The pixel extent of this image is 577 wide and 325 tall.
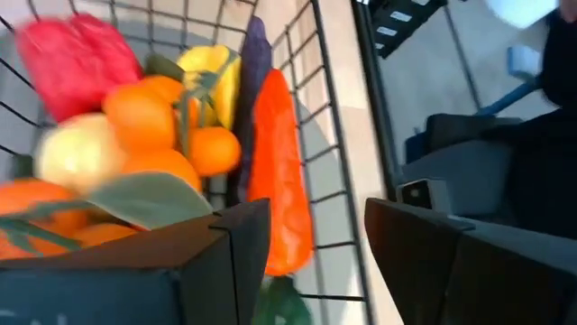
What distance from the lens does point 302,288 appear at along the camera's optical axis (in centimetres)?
25.5

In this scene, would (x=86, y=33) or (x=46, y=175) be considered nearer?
(x=46, y=175)

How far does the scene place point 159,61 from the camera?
19.9cm

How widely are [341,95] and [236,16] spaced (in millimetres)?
158

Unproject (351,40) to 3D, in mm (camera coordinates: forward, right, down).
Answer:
(414, 86, -179)

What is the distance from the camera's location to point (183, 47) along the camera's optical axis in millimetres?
293

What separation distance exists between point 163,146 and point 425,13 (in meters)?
0.656

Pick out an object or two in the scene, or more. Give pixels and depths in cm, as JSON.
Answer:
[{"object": "carrot", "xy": [281, 171], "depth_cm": 18.0}]

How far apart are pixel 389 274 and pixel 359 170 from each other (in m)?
0.250

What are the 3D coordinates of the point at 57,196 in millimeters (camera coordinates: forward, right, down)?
(135, -109, 14)

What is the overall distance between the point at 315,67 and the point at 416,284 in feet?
1.064

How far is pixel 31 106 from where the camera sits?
224 millimetres

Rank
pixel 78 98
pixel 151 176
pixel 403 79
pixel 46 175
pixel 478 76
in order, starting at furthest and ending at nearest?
pixel 478 76, pixel 403 79, pixel 78 98, pixel 46 175, pixel 151 176

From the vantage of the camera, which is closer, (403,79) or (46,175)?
(46,175)

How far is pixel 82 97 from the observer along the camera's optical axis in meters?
0.178

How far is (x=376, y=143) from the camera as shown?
0.361 m

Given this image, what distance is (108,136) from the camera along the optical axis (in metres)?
0.166

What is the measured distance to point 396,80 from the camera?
1565 millimetres
